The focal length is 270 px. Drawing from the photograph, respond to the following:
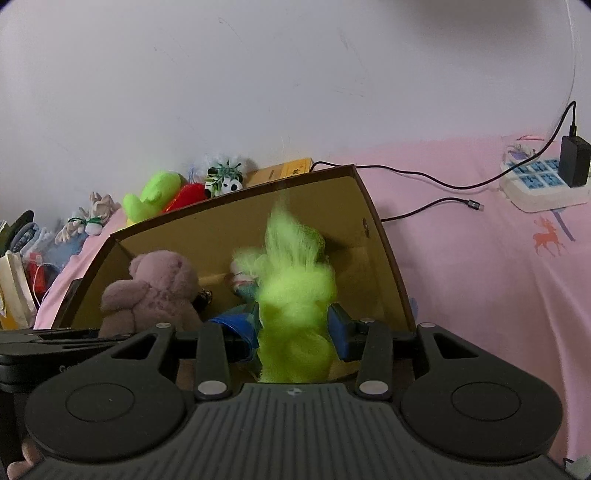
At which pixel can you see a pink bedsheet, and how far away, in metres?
[480, 295], 0.234 metres

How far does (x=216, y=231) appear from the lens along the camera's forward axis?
1.052 feet

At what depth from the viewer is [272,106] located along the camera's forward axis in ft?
1.549

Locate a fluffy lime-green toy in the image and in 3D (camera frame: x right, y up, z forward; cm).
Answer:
(296, 292), at (0.0, -2.6, 13.8)

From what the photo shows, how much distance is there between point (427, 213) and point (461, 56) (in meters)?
0.319

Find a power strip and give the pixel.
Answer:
[543,184]

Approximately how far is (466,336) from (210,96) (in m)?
0.554

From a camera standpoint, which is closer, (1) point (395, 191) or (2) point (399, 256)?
(2) point (399, 256)

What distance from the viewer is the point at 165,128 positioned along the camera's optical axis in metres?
0.514

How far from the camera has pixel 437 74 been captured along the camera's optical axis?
383 millimetres

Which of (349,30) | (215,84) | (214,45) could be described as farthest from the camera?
(215,84)

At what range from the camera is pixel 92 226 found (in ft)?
2.009

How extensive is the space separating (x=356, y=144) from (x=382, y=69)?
162 millimetres

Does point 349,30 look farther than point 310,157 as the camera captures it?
No

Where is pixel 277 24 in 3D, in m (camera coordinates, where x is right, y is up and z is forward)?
(-0.031, 0.368, 0.363)

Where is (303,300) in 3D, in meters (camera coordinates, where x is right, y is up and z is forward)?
(0.004, -0.030, 0.136)

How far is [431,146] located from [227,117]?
40.3cm

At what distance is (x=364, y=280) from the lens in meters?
0.297

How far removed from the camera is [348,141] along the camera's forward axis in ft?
1.660

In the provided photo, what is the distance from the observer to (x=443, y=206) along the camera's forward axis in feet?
1.143

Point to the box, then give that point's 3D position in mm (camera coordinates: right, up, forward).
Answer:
[381,237], at (60, 2, 187)
